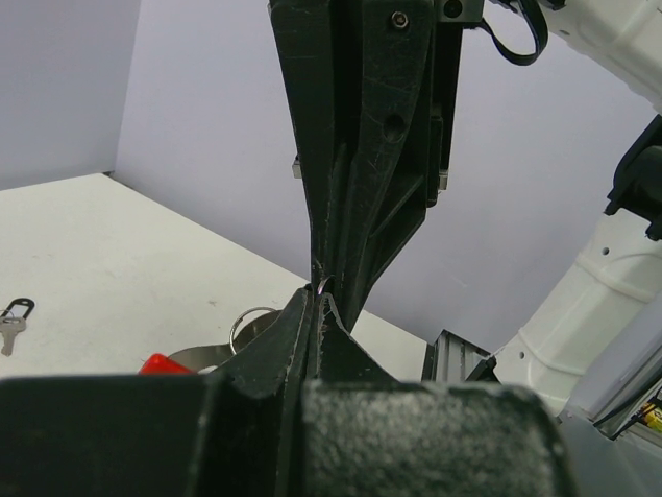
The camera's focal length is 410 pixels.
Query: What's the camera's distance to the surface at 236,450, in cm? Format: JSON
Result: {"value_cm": 4.5}
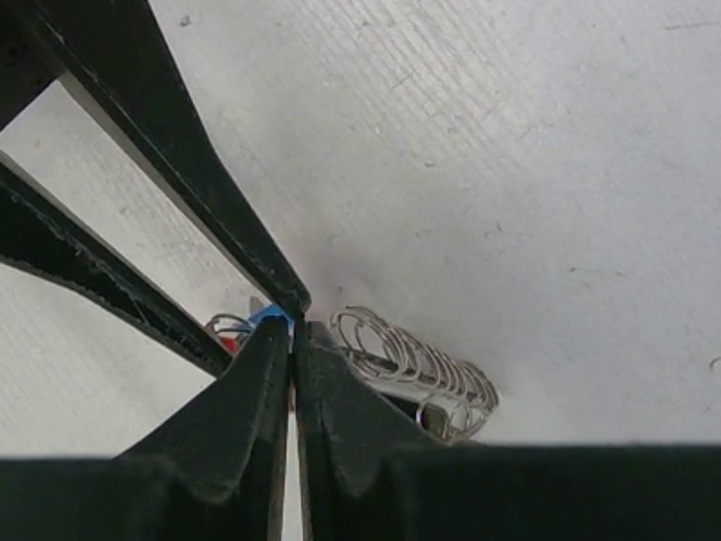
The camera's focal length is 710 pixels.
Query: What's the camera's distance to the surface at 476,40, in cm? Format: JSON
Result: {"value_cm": 28.4}
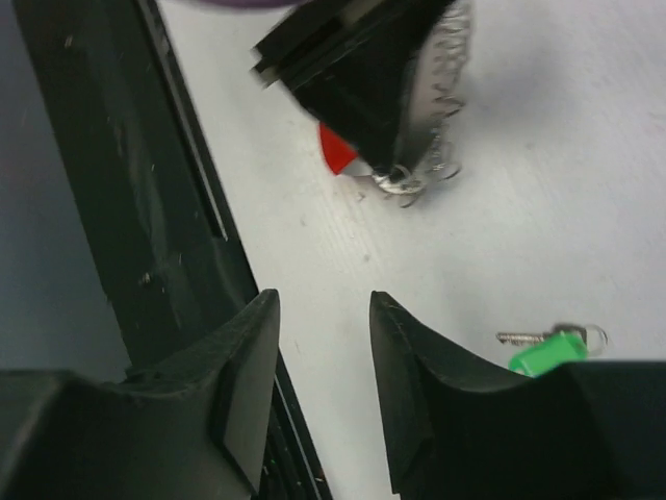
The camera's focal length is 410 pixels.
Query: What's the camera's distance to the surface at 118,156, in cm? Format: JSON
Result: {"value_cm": 37.8}
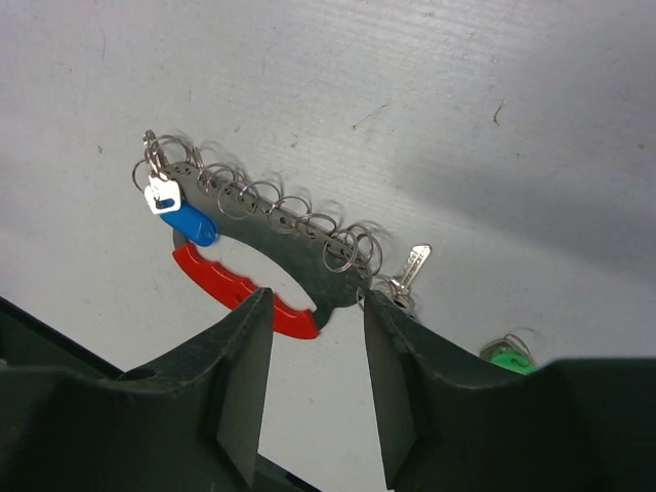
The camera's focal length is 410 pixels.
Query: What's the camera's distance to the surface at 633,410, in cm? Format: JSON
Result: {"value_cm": 3.1}
